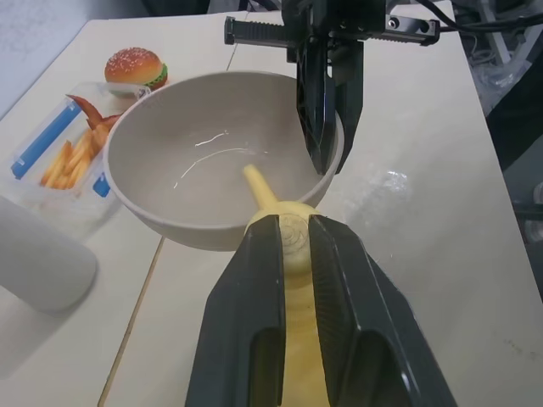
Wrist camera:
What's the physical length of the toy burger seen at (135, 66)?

3.2 inches

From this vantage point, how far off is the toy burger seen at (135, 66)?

18.0 inches

